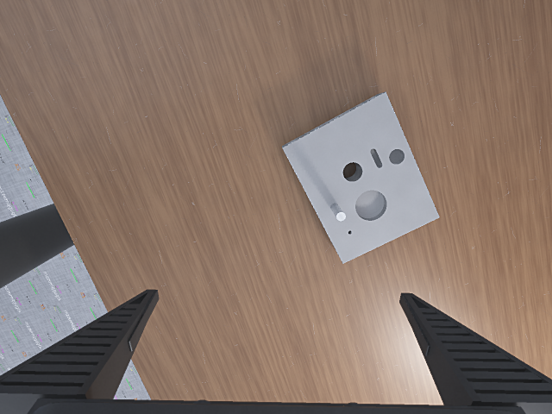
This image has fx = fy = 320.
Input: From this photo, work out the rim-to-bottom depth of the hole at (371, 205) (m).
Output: 0.009 metres
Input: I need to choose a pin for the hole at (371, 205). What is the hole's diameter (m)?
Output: 0.034 metres
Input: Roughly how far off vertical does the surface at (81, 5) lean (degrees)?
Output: 90 degrees
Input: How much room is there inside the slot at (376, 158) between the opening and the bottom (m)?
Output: 0.008 metres
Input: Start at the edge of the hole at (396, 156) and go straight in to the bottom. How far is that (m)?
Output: 0.010 metres
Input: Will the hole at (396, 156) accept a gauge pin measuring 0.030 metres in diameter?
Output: no
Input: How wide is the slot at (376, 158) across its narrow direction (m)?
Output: 0.006 metres
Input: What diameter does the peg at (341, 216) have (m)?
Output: 0.009 metres
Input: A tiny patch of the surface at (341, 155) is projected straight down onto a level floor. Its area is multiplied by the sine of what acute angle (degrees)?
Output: 90 degrees
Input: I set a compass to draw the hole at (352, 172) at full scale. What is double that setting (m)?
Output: 0.021 metres
